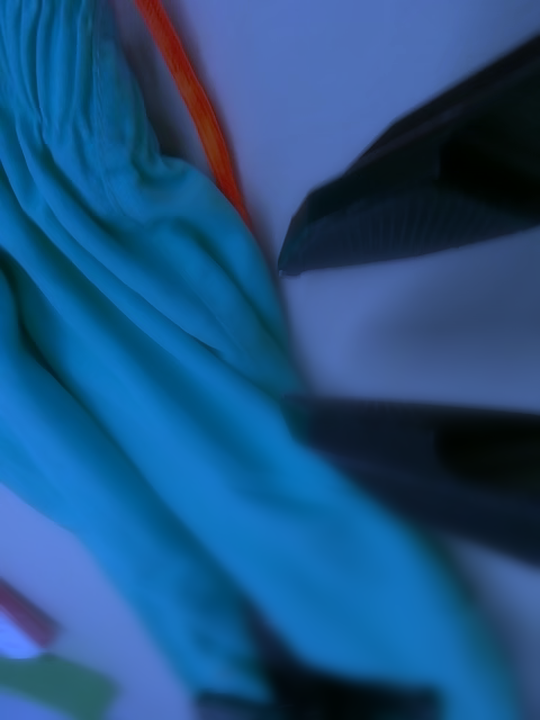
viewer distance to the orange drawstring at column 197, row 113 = 10.2 centimetres
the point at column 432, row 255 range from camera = 8.7 centimetres
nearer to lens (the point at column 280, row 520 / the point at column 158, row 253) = the point at column 158, row 253
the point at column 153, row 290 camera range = 11.0 centimetres
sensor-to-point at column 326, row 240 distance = 7.8 centimetres
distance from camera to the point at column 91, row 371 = 14.3 centimetres
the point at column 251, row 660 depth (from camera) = 20.8 centimetres
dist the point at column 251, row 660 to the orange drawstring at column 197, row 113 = 22.8 centimetres
